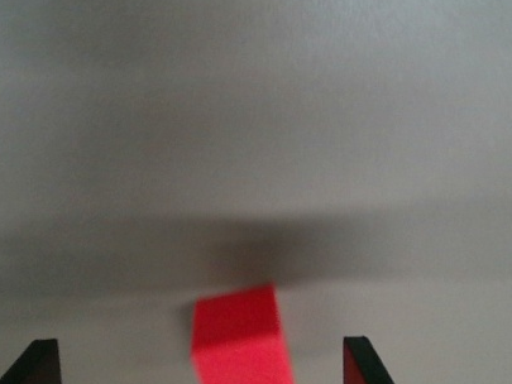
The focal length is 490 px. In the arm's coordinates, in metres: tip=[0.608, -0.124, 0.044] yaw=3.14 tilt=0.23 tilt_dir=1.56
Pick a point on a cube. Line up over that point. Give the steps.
Cube: pixel (244, 351)
Going straight down, the gripper lands at: (207, 275)
Error right in the image ~ 0.015 m
Error up in the image ~ -0.015 m
Image right, in the arm's axes = (cos(yaw), sin(yaw)) = (cos(3.14), sin(3.14)) = (-1.000, 0.002)
Image up, in the arm's axes = (-sin(yaw), cos(yaw)) = (-0.002, -1.000)
Move = error right * image right + error up * image up = 0.015 * (-1.000, 0.002) + (-0.015) * (-0.002, -1.000) = (-0.015, 0.015) m
Target = tip + move = (0.608, -0.124) + (-0.015, 0.015) = (0.593, -0.109) m
Length of the move = sqrt((-0.015)**2 + 0.015**2) = 0.021 m
Lined up before moving (within 0.02 m)? 0.021 >= 0.02, so no
